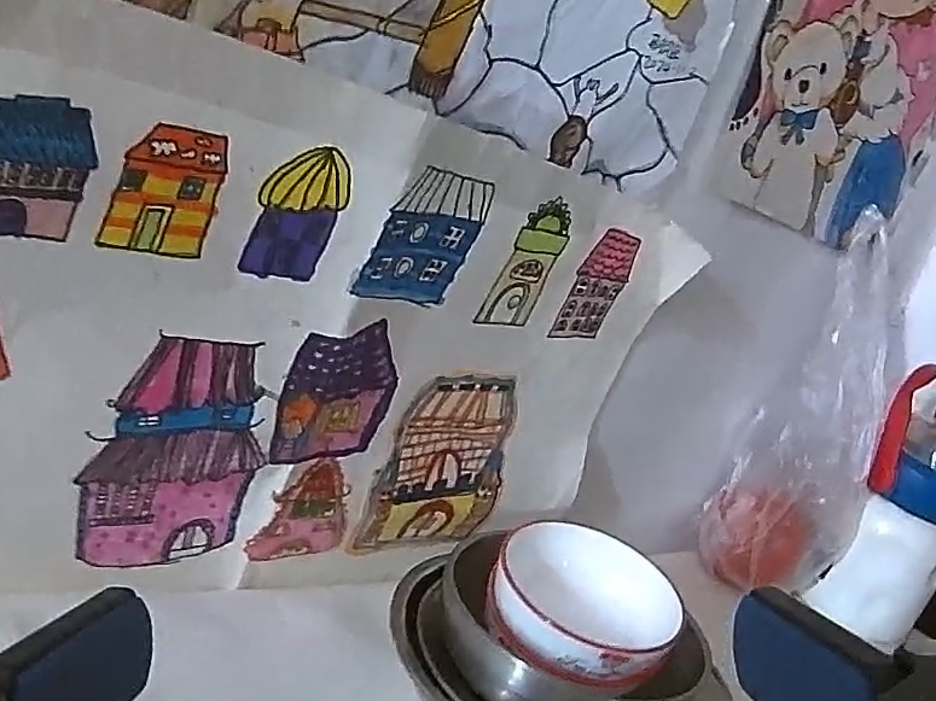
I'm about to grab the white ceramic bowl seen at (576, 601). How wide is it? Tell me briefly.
Something like 8.6 centimetres.
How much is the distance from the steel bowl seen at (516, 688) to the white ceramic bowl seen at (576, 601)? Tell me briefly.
About 5.3 centimetres, straight-line.
